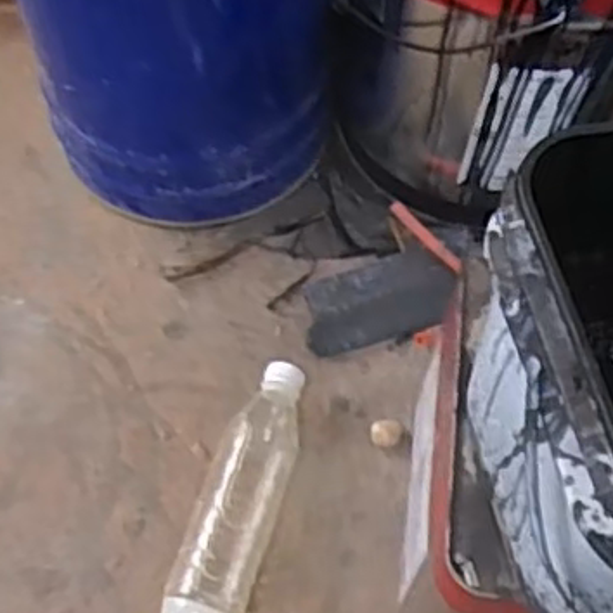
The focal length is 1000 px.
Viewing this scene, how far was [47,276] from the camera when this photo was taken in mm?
883

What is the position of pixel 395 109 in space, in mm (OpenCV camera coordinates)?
(75, -165, 826)

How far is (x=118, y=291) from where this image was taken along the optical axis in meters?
0.88

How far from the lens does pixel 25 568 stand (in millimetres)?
771

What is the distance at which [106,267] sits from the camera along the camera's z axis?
2.911ft

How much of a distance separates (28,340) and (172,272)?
5.22 inches

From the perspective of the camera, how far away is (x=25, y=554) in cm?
77.6

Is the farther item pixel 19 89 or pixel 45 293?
pixel 19 89

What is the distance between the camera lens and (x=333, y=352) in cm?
86.6

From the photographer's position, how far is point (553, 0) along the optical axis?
0.65 m

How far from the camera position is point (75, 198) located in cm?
92.4

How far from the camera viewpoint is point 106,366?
33.31 inches

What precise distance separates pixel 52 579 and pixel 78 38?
40.5 centimetres

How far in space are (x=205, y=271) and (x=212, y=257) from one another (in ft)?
0.05

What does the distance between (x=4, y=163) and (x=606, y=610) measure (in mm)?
681

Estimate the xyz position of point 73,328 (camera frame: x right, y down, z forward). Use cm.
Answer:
(-19.6, 1.7, 86.1)

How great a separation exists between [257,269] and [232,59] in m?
0.19

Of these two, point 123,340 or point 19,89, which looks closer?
point 123,340

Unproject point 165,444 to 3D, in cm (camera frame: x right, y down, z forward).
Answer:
(-11.2, 10.8, 81.6)

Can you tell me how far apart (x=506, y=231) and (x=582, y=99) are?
334mm
